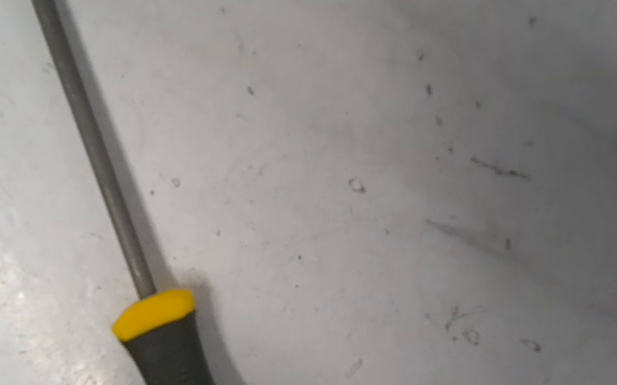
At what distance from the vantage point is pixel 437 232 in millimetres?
113

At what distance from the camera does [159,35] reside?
0.353ft

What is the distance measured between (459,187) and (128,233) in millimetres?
71

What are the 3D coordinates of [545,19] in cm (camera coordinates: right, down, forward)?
(4.9, -3.2, 11.9)

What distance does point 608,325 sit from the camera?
0.117 metres

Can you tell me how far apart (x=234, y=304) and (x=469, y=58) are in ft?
0.226

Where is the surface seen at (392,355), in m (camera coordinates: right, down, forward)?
(0.018, 0.034, 0.110)

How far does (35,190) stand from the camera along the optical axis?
4.00 inches

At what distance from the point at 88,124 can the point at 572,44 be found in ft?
0.335

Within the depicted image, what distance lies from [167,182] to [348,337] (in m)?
0.049

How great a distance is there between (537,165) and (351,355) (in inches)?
2.18

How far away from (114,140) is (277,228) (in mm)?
38

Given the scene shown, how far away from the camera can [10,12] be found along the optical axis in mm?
104

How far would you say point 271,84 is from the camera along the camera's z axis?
0.110m

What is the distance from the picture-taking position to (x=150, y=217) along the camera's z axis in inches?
4.11

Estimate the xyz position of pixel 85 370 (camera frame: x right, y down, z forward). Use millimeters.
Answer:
(-48, 35, 100)

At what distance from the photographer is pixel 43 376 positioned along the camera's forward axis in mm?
99

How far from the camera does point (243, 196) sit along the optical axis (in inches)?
4.23
